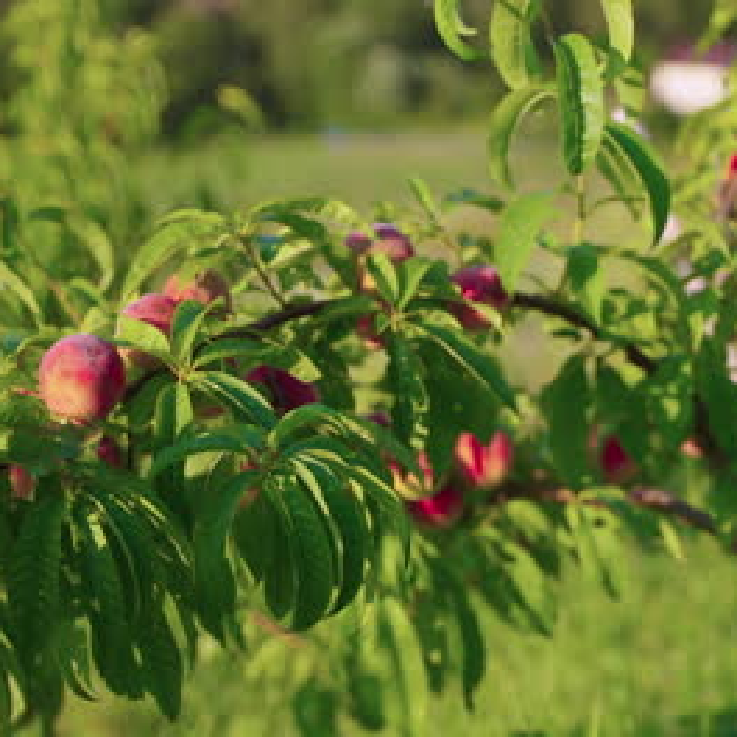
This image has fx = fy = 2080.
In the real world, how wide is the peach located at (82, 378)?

Approximately 0.05 m.

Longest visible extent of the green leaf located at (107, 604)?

Approximately 0.11 m.

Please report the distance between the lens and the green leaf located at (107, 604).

Approximately 1.21 m.

